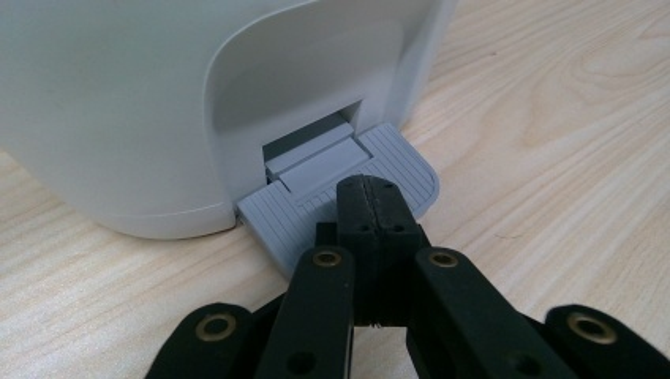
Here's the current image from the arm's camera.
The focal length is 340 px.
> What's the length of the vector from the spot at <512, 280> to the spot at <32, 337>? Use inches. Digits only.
6.0
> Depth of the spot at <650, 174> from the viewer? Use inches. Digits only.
6.1
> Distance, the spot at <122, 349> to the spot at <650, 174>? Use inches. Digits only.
8.6
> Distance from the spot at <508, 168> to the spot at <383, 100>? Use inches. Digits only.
2.7
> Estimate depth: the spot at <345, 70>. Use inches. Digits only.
3.7
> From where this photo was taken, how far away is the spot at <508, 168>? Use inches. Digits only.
5.9
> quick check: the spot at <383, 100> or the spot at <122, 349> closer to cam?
spot at <122, 349>
